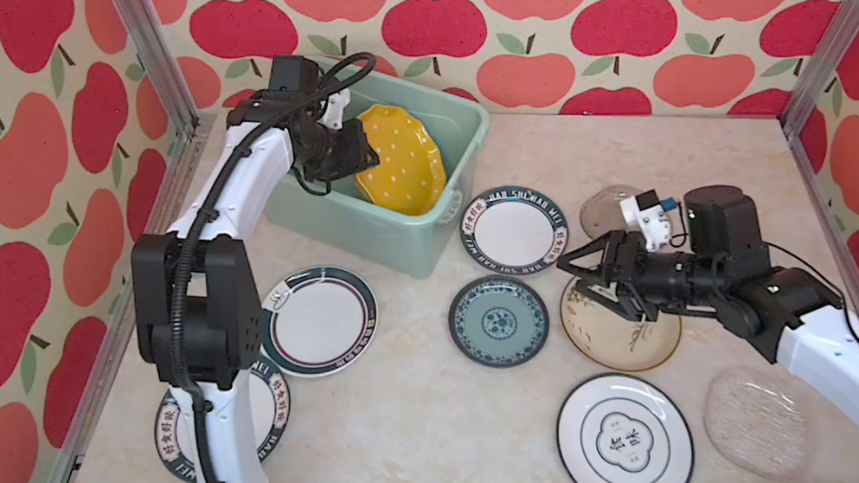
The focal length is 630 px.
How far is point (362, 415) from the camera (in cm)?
88.2
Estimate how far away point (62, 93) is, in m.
0.89
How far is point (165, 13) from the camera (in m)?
1.09
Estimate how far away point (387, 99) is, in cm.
105.5
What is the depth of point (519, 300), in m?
0.98
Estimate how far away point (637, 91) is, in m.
1.23
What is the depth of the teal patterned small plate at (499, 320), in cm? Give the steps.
Physical size ≈ 14.4 cm
Edges: (465, 286), (533, 354)
Size in pixels = √((533 - 465)² + (354 - 286)²) = 96 px
Distance from the camera = focal length · physical size / size in pixels = 630 · 14.4 / 96 = 94.5 cm
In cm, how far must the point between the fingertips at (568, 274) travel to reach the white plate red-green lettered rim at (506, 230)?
30.5
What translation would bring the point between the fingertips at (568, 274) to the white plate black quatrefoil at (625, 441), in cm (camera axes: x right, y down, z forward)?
8.8, 23.2, 7.1
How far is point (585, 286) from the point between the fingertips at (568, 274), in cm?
2.9
